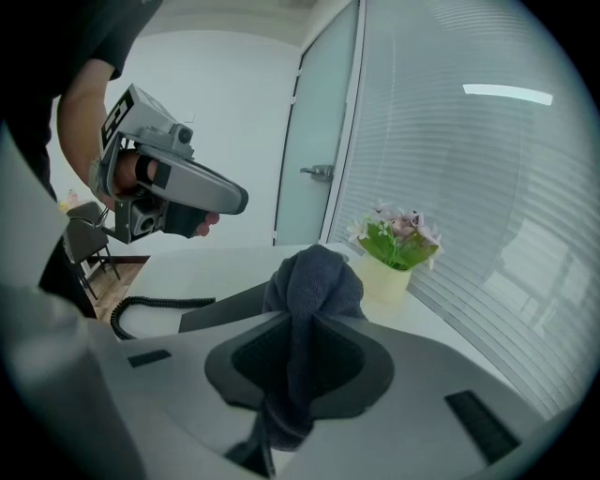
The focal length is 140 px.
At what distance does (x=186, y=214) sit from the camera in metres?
0.12

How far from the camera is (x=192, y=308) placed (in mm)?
171

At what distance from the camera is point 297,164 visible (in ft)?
3.17

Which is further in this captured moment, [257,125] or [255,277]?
[257,125]

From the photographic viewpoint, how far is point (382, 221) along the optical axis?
0.26 m

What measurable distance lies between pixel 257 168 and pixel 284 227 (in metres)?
0.63

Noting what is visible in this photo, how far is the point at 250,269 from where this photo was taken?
0.29 meters

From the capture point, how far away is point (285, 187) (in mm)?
1229

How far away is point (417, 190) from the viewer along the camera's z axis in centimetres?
29.3

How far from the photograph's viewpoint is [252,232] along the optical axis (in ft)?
4.86

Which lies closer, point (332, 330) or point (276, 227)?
point (332, 330)

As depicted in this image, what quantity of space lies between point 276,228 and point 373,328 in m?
1.51

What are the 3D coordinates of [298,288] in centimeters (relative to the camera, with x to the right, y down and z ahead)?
(-0.2, 3.8, 10.9)

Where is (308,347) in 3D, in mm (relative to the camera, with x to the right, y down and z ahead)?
(7, 85, 97)

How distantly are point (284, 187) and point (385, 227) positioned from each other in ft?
3.73

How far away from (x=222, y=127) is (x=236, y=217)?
2.840ft

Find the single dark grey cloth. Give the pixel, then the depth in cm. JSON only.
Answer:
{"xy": [314, 277], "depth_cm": 11.4}

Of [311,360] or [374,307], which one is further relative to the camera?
[374,307]
